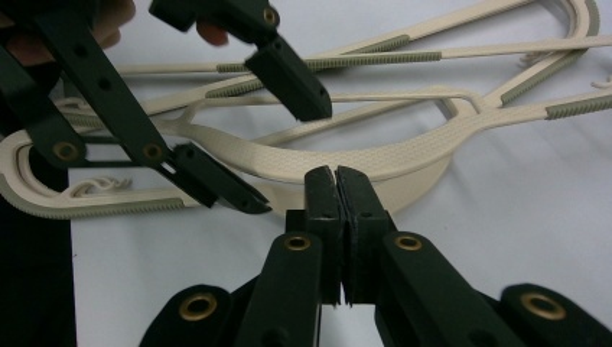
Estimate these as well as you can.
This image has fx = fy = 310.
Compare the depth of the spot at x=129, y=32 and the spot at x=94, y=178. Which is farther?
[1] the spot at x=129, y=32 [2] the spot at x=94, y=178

1

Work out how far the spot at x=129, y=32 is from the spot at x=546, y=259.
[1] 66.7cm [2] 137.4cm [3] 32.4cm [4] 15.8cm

3

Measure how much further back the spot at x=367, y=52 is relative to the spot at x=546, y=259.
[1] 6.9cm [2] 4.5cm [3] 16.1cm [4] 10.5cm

1

